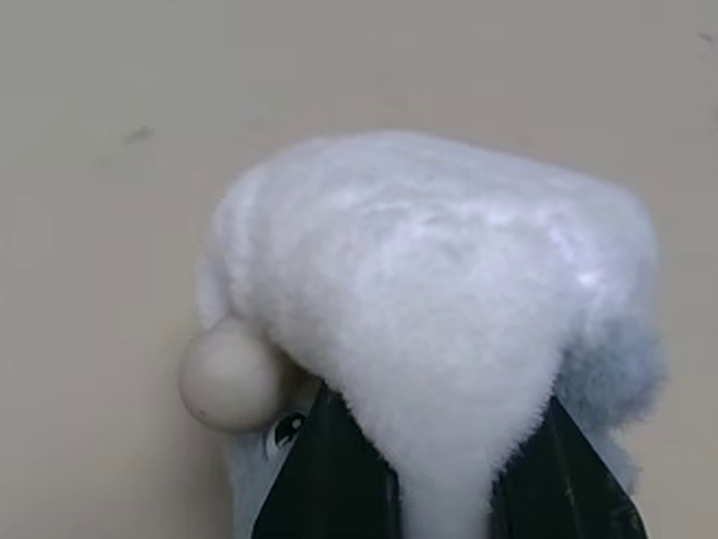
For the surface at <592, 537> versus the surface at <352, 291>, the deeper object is the surface at <352, 291>.
